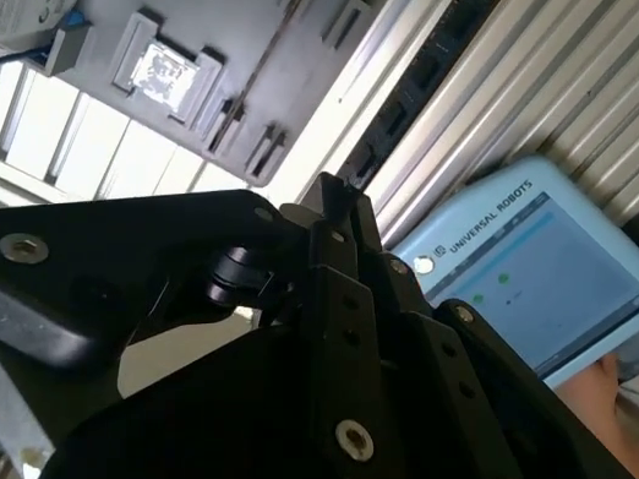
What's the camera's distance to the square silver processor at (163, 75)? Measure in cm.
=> ~33.0 cm
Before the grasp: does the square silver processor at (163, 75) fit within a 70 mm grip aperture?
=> yes
